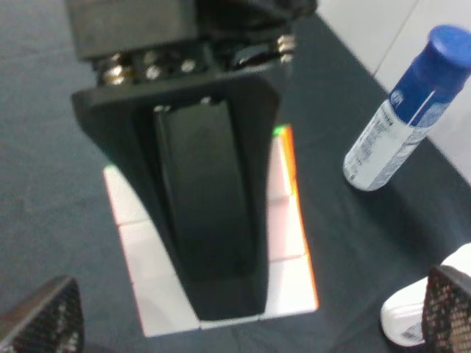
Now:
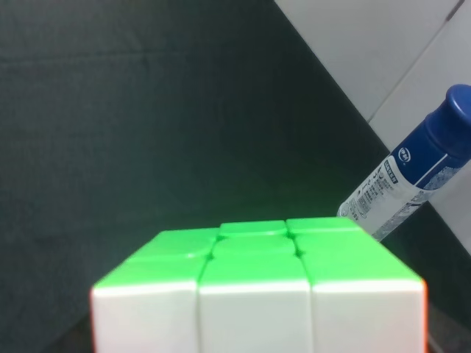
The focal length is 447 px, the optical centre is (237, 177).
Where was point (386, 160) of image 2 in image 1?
[382, 105]
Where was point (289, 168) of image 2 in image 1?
[298, 124]
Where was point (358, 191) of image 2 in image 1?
[360, 138]
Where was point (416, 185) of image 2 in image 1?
[410, 124]
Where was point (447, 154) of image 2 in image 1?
[434, 91]
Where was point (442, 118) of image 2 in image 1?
[427, 59]
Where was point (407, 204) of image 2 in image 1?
[403, 143]
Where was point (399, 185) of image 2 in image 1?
[394, 126]
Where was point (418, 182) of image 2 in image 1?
[411, 120]
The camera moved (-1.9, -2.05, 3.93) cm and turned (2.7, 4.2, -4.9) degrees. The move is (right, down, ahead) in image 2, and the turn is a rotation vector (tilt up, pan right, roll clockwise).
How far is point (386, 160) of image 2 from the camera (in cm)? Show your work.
Match in image 1: (382, 105)
Lens distortion: small
Corrected for the turn = (382, 105) rotated by (-2.7, -4.2, 4.9) degrees = (350, 139)
Shift in x = 350 - 386 = -36 px
Pixels from centre = 350 - 237 = 113 px
Depth = (focal length · move right - pixels from centre · move ahead) / shift = (447 · (-1.9) - 113 · 3.93) / (-36) = (-849.3 - 444.09) / (-36) = -1293.39 / (-36) = 35.9 cm
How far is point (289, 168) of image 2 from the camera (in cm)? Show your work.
Match in image 1: (298, 124)
Lens distortion: small
Corrected for the turn = (298, 124) rotated by (-2.7, -4.2, 4.9) degrees = (268, 150)
Shift in x = 268 - 289 = -21 px
Pixels from centre = 268 - 237 = 31 px
Depth = (focal length · move right - pixels from centre · move ahead) / shift = (447 · (-1.9) - 31 · 3.93) / (-21) = (-849.3 - 121.83) / (-21) = -971.13 / (-21) = 46.2 cm
